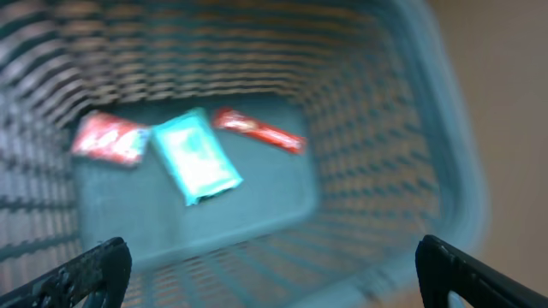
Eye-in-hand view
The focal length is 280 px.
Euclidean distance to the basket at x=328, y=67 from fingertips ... 36 cm.
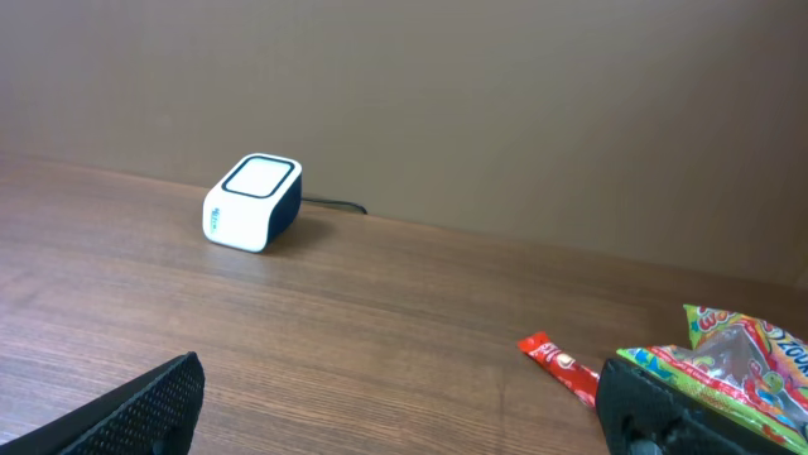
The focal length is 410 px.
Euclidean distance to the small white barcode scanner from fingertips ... 42 cm.
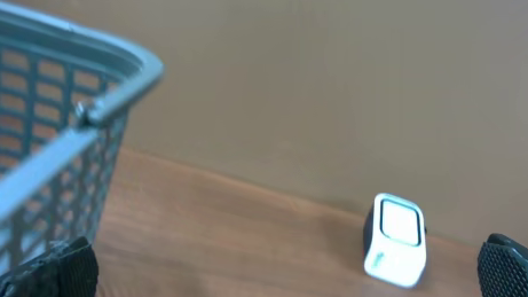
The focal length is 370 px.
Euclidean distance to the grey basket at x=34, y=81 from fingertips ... 37 cm.
